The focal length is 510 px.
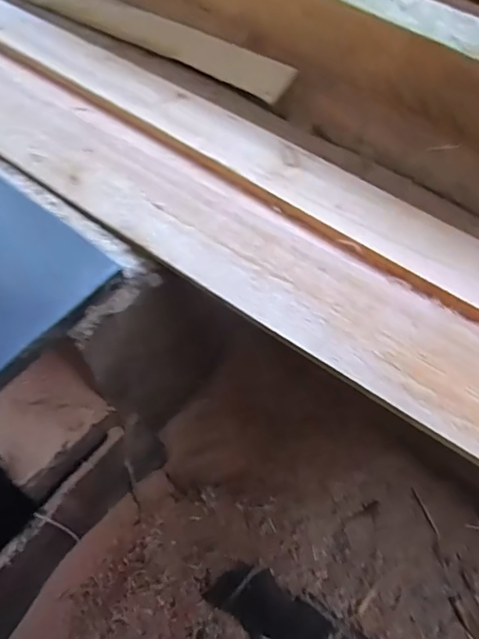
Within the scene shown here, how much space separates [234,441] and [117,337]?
2.085 ft

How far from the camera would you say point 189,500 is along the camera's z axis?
1.420 metres

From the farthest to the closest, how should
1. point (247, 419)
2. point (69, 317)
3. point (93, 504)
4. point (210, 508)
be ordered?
point (247, 419)
point (210, 508)
point (93, 504)
point (69, 317)

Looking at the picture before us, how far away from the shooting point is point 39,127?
44.73 inches

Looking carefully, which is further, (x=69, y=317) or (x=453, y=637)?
(x=453, y=637)

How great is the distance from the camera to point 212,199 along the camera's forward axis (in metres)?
1.006

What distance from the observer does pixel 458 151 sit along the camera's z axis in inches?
45.43

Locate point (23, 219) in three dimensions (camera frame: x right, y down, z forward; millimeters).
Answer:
(-395, -182, 922)

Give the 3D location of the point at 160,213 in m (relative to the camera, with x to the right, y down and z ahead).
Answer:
(-0.157, -0.210, 1.002)

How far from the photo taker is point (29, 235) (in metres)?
0.904

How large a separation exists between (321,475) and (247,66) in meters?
1.139

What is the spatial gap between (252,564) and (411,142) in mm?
1137

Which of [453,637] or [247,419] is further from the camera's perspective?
[247,419]

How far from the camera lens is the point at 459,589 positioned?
1.298 m

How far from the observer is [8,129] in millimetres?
1131

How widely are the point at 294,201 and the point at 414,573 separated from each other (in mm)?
1005

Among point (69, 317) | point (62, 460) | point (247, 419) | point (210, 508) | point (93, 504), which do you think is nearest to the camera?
point (69, 317)

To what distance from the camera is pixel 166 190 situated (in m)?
1.032

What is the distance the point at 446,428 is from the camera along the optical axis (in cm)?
75.1

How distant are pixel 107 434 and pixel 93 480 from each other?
0.118m

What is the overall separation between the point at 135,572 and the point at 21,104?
3.863ft

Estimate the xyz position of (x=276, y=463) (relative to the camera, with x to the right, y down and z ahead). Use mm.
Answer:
(110, 428, 1512)

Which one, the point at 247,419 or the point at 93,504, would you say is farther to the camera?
the point at 247,419
